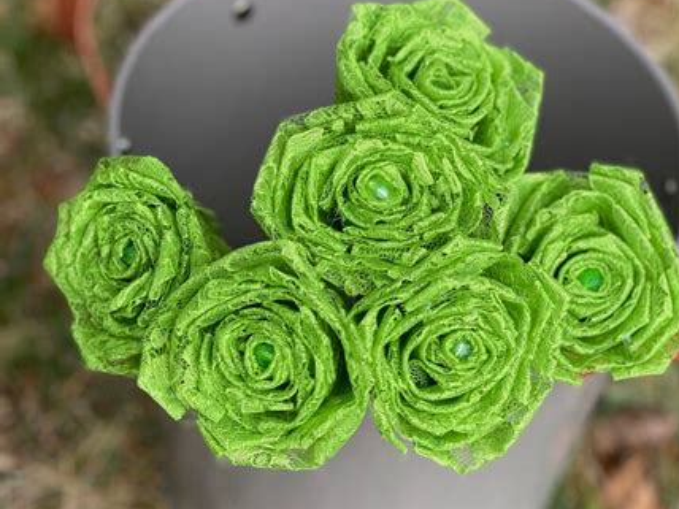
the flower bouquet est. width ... 173 millimetres
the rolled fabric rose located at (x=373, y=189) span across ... 71 millimetres
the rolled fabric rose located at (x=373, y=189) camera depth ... 500 millimetres
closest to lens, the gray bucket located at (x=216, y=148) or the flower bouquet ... The flower bouquet
